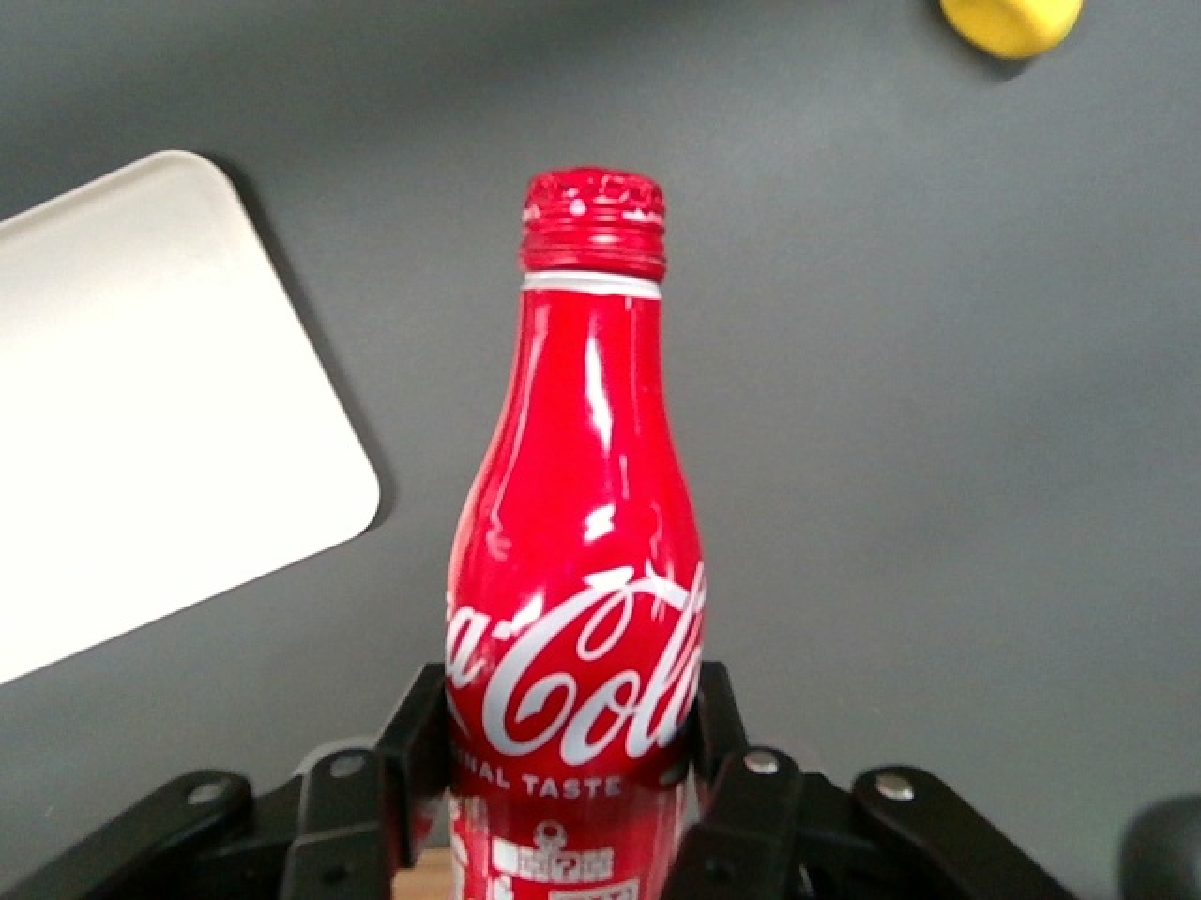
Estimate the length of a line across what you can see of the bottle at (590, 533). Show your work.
Actual size ≈ 4.3 cm
Endpoints: (456, 533), (697, 533)
Size in the image = 697 − 456 = 241 px
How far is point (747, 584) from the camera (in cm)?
51.7
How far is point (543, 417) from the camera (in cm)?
12.3
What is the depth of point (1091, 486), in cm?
51.3
